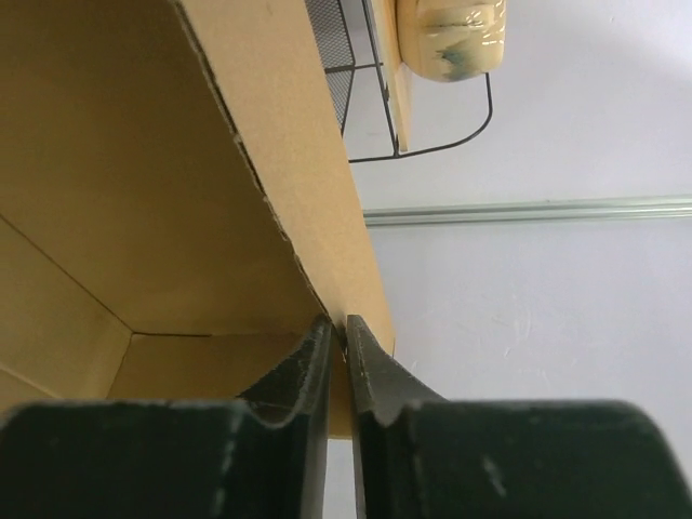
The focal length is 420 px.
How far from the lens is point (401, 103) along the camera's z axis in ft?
1.261

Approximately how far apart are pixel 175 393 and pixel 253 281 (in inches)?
3.69

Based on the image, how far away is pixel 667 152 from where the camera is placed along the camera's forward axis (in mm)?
642

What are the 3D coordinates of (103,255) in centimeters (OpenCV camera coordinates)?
(-12.6, -0.3, 21.9)

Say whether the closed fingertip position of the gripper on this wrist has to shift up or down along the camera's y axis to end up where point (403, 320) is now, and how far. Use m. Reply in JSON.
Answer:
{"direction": "down", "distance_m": 0.085}

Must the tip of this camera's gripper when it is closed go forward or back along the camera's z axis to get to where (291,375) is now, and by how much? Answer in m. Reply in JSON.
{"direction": "back", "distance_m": 0.060}

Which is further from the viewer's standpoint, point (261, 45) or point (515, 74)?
point (515, 74)

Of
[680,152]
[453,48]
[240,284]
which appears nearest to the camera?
[240,284]

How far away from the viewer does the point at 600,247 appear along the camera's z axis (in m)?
0.732

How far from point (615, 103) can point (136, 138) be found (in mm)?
644

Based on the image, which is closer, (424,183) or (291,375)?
(291,375)

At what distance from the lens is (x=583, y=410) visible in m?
0.034

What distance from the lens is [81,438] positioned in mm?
32

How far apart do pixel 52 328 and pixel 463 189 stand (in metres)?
0.688

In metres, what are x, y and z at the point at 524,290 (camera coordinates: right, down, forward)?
(0.311, 0.051, 0.725)

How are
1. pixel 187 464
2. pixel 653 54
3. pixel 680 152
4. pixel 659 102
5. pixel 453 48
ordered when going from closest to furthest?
pixel 187 464 → pixel 453 48 → pixel 653 54 → pixel 659 102 → pixel 680 152

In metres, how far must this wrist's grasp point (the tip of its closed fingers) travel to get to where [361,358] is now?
0.050

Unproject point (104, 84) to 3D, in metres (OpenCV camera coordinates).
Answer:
(-0.081, -0.059, 0.141)

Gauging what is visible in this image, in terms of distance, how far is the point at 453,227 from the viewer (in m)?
0.819

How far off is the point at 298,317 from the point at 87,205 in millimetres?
120

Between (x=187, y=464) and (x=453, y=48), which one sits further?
(x=453, y=48)

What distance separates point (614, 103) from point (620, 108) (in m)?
0.014

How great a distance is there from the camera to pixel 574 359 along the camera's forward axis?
2.132 feet

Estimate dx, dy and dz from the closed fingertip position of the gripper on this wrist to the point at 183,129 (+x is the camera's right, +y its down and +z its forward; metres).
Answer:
(-0.056, -0.068, 0.002)

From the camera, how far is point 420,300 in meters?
0.759

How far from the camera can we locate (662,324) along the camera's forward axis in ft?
2.118

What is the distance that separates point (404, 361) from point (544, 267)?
0.970ft
